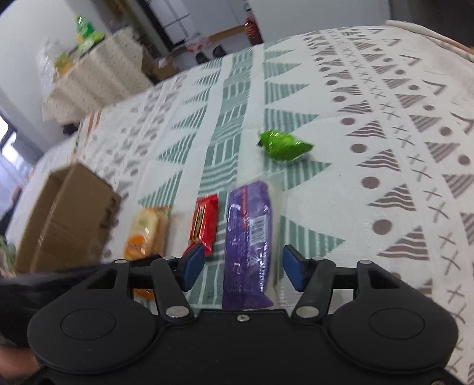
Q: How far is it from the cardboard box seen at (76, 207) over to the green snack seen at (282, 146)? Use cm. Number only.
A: 26.4
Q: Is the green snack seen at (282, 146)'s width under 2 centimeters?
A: nope
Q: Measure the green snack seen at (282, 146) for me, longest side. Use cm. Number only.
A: 4.7
